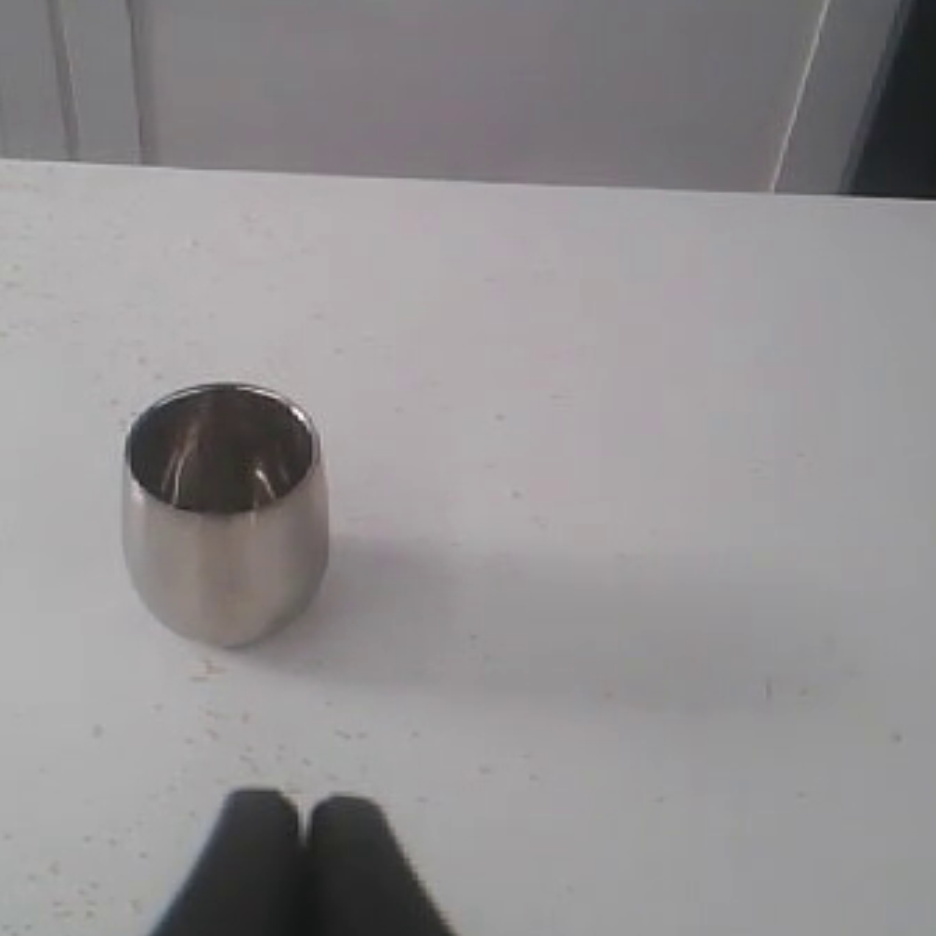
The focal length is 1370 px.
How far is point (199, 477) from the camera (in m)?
0.504
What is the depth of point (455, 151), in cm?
119.9
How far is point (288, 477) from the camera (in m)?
0.487
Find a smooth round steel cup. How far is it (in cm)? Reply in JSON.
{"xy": [224, 491], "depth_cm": 51.1}
